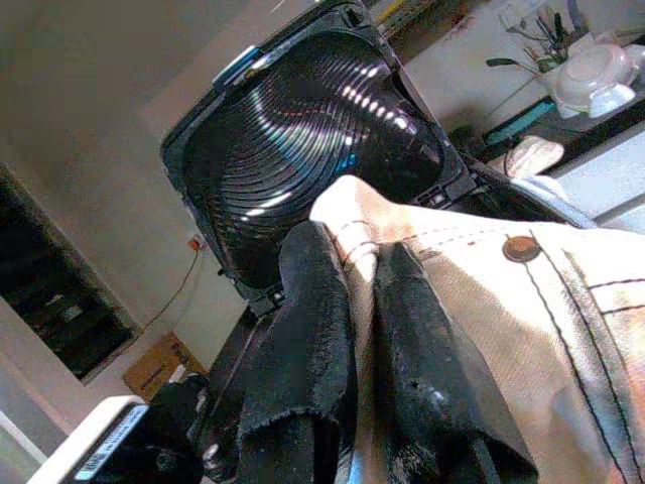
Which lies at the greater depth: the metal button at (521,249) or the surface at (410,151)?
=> the surface at (410,151)
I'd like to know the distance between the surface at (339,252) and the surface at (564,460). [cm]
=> 5.7 cm
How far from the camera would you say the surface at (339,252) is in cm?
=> 9.1 cm
